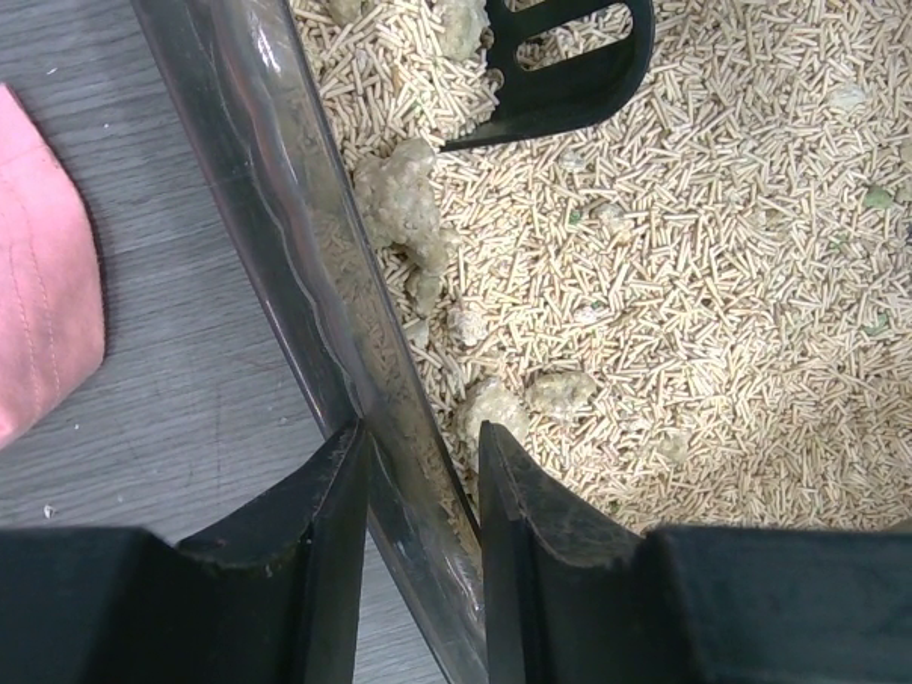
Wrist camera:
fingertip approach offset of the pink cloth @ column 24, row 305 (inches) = 1.7
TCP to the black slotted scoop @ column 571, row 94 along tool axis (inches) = 2.8
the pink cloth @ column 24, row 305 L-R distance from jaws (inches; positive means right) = -4.7
